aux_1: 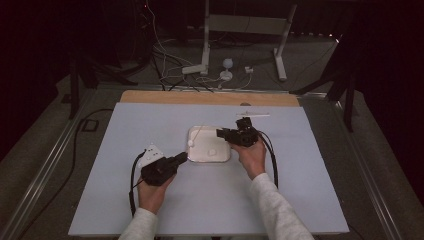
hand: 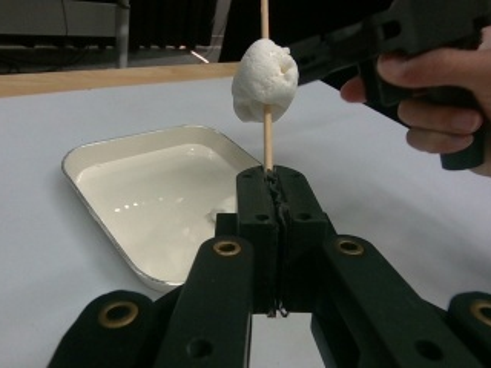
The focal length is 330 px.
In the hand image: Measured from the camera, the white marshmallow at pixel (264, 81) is 9.0 centimeters away.
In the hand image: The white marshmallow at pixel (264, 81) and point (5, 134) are 27.9 centimeters apart.
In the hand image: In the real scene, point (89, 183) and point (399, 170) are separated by 34.0 centimeters, point to point.
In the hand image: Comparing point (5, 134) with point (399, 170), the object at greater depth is point (399, 170).
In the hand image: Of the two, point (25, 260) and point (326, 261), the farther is point (25, 260).
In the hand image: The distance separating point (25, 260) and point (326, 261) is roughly 19.1 centimeters.
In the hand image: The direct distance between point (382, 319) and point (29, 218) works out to 23.0 centimeters.
